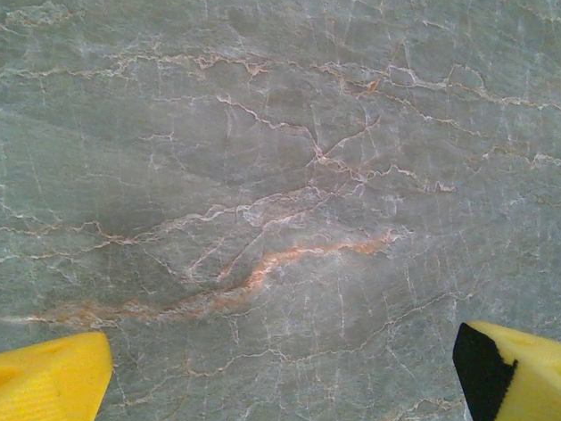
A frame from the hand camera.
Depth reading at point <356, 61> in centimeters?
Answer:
19.0
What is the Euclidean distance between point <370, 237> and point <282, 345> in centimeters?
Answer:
7.3
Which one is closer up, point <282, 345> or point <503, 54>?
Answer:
point <282, 345>
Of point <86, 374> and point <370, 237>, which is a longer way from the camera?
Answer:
point <370, 237>
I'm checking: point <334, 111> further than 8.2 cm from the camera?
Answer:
Yes.
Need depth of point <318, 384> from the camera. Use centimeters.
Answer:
17.5
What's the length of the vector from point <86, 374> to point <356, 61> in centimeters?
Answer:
18.4
